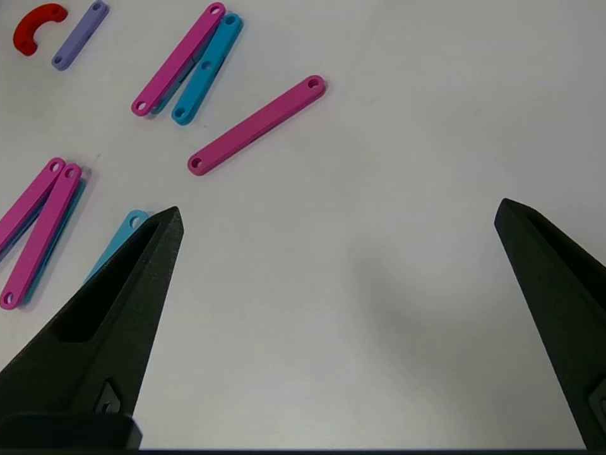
Q1. The point at x=194, y=130: more than 60 cm from the lens or not?
(A) Yes
(B) No
A1. B

Q2. Compute the depth of the point at x=478, y=281 in camera coordinates.
(A) 10.9 cm
(B) 25.0 cm
(C) 16.5 cm
(D) 7.2 cm
A2. B

Q3. Identify whichever of the point at x=316, y=38 and the point at x=43, y=425 lies farther from the camera.
(A) the point at x=316, y=38
(B) the point at x=43, y=425
A3. A

Q4. What's the depth of the point at x=407, y=40 in this frame?
(A) 32.8 cm
(B) 60.2 cm
A4. A

Q5. Between the point at x=605, y=42 and the point at x=183, y=71, what's closest to the camera?
(A) the point at x=605, y=42
(B) the point at x=183, y=71
A5. A

Q6. How far is the point at x=43, y=425 located from the point at x=183, y=71?
(A) 155.4 cm
(B) 17.2 cm
(C) 74.5 cm
(D) 35.8 cm
A6. D

